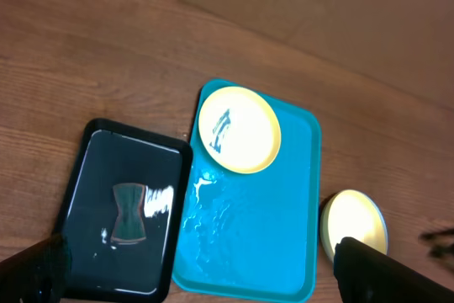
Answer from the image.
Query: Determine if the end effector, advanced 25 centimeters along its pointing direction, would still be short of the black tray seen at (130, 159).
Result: yes
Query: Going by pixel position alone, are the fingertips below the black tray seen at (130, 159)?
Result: yes
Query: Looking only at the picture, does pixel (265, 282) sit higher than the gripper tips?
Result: no
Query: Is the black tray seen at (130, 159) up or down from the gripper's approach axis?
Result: down
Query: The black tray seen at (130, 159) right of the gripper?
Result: no
